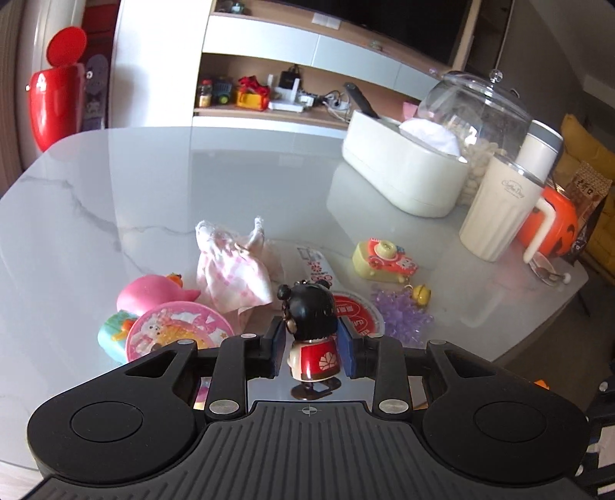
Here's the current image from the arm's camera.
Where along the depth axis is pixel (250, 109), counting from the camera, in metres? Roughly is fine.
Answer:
1.35
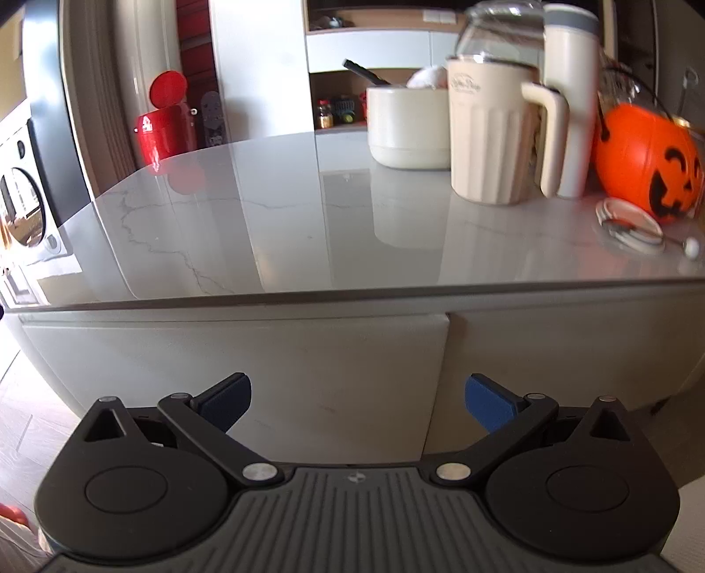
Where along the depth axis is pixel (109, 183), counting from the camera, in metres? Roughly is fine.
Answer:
1.11
